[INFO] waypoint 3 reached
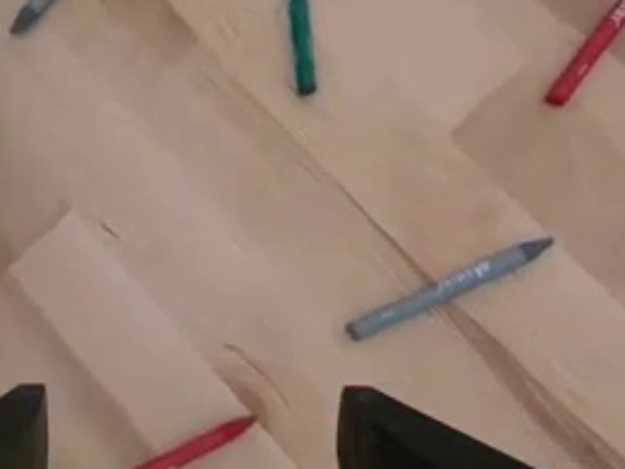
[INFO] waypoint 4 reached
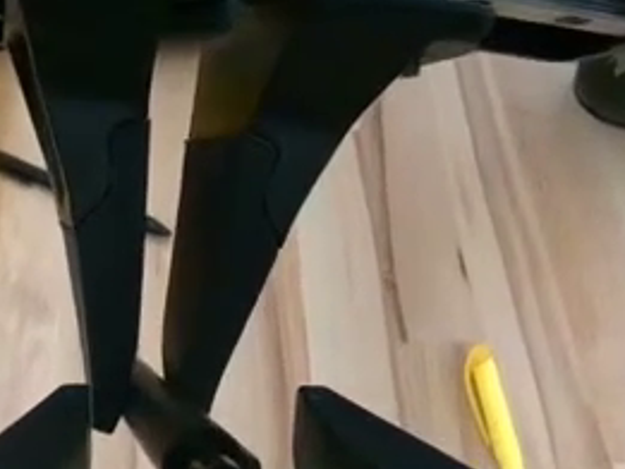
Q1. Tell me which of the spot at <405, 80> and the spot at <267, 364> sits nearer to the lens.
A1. The spot at <267, 364>

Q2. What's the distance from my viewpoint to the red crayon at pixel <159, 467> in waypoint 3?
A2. 0.316 m

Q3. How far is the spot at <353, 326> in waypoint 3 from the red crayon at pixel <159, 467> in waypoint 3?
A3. 0.100 m

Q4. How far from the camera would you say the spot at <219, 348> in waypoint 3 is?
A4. 0.329 m

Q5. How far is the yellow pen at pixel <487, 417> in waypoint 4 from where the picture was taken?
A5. 0.411 m

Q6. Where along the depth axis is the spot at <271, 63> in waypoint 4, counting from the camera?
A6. 0.118 m

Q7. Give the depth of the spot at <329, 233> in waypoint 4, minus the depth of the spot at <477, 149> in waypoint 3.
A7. 0.130 m

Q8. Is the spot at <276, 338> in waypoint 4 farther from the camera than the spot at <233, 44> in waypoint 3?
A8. Yep

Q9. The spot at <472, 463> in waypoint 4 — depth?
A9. 0.403 m

